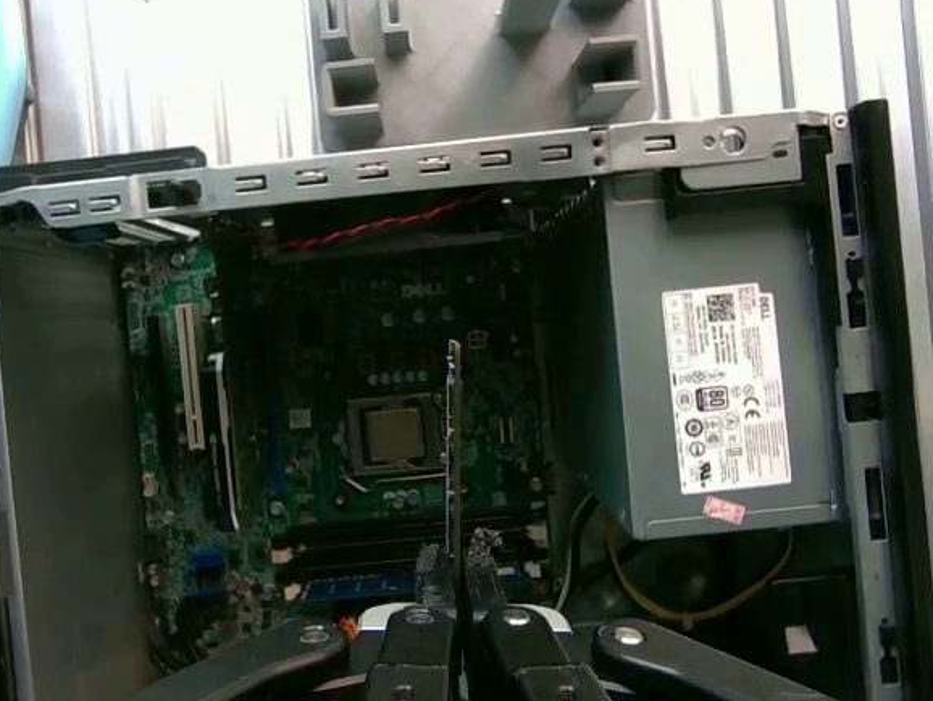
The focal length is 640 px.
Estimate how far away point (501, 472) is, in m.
0.38
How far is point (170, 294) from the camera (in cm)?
38.6
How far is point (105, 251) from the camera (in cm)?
37.6
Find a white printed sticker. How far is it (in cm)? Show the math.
Position in the image: (719, 328)
Opposite edges: (716, 288), (736, 487)
Span in the image = sqrt((736 - 716)^2 + (487 - 288)^2) = 200 px
True span ≈ 7.6 cm
Distance from the camera = focal length * true span / span in the image = 640 * 7.6 / 200 = 24.3 cm
